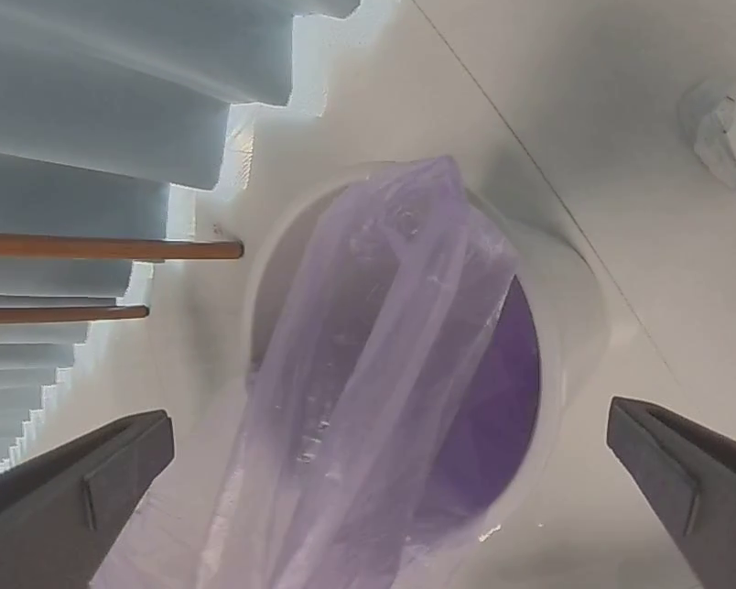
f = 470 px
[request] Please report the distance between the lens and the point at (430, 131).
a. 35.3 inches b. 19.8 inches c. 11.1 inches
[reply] b
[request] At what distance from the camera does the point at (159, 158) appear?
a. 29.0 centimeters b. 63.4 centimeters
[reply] b
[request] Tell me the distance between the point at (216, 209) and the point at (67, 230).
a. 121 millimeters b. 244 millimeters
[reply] b
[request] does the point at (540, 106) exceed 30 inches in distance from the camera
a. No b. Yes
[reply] a
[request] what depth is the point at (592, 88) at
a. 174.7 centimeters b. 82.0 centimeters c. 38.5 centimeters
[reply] c
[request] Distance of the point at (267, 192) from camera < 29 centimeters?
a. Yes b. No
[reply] b
